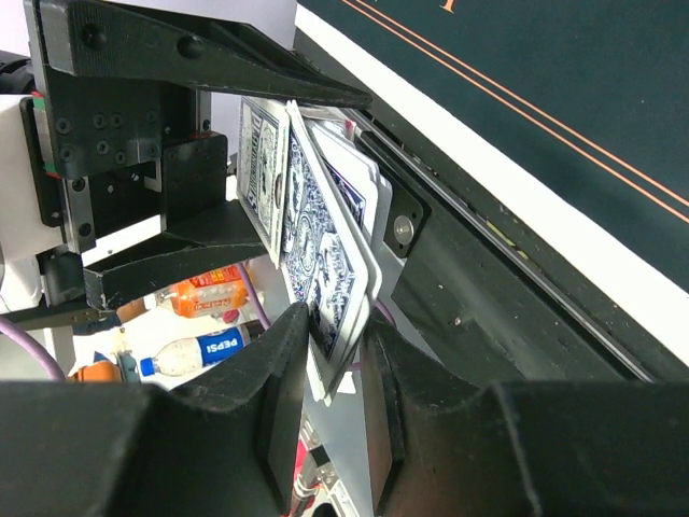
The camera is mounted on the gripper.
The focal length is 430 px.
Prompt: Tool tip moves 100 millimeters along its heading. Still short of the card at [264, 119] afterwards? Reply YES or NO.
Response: NO

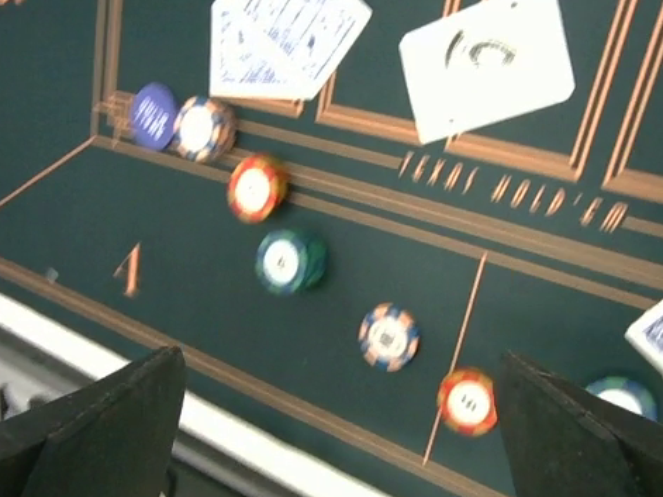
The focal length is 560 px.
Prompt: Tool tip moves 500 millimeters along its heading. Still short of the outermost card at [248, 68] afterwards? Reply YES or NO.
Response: NO

